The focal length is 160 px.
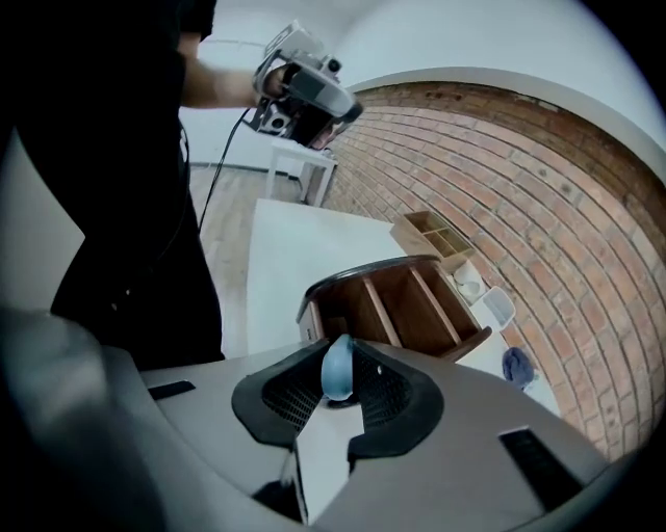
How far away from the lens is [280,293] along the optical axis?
0.202 metres

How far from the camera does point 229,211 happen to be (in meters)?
1.427

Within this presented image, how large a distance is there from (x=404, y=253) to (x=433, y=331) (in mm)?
326

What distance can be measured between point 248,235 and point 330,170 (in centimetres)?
93.8

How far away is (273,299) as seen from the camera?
0.630 feet

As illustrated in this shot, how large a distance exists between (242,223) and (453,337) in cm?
166.9

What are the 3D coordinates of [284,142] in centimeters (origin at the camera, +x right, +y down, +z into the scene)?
(-46.7, -110.0, 117.8)

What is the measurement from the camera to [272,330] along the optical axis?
6.38 inches

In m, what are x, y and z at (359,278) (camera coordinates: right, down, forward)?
(0.020, 0.013, 0.135)

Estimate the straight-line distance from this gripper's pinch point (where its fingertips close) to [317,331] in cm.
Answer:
2.0

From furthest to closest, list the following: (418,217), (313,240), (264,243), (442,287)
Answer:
(418,217)
(313,240)
(264,243)
(442,287)

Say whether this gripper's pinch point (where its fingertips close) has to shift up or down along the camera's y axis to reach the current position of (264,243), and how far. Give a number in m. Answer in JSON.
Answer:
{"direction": "up", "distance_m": 0.089}

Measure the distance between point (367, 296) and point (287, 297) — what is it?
11.8cm

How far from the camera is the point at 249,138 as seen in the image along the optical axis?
1.905 meters

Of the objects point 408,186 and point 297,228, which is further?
point 408,186

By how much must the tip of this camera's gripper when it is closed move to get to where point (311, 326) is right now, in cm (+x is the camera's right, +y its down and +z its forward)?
(-1.4, 0.1, 2.2)

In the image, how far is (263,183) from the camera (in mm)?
2075

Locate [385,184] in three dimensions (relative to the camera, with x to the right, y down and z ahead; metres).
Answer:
(0.264, -0.428, 0.769)

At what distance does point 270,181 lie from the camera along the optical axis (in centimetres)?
131.3

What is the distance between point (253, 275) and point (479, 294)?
495mm

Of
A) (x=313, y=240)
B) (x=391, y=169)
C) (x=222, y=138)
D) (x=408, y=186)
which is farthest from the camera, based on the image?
(x=222, y=138)

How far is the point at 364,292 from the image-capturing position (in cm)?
13.3

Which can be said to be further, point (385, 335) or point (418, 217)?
point (418, 217)

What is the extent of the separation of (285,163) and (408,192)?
2.596 m

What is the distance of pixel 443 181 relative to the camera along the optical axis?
48.9 cm

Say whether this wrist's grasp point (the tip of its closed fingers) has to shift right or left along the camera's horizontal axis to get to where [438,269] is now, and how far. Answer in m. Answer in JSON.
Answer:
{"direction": "right", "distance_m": 0.122}

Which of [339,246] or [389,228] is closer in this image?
[339,246]
